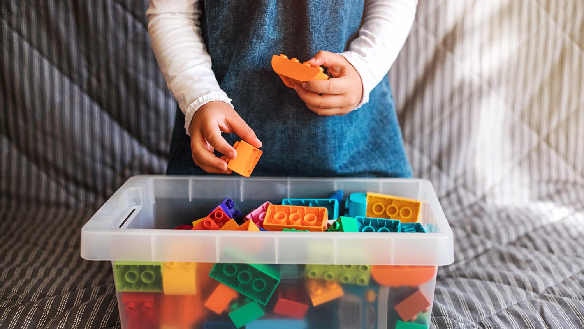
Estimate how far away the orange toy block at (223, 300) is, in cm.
47.5
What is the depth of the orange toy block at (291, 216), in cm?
53.6
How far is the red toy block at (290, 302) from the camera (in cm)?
47.7
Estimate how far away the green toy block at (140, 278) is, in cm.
46.8
